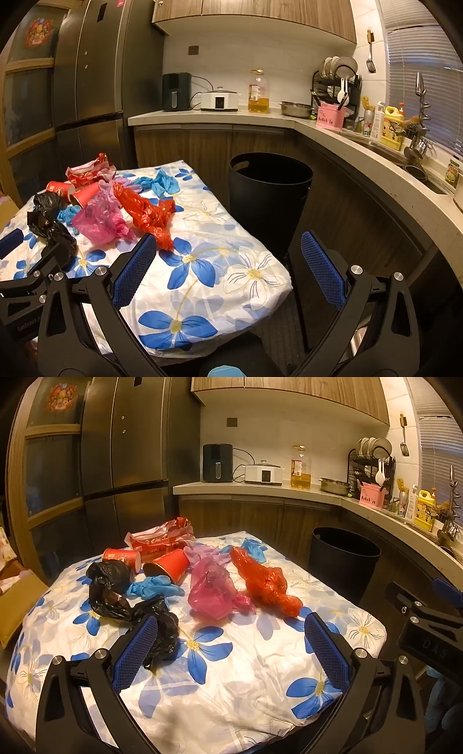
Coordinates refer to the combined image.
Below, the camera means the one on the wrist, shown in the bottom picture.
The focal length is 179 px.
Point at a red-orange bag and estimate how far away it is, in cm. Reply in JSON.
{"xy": [266, 583], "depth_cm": 29.8}
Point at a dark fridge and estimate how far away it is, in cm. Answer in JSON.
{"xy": [124, 464], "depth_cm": 76.7}
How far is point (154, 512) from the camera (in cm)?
90.4
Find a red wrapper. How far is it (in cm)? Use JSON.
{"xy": [161, 540], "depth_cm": 42.3}
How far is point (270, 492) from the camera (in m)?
0.895
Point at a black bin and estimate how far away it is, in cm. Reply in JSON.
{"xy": [344, 553], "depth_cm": 36.5}
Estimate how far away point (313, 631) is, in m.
0.096
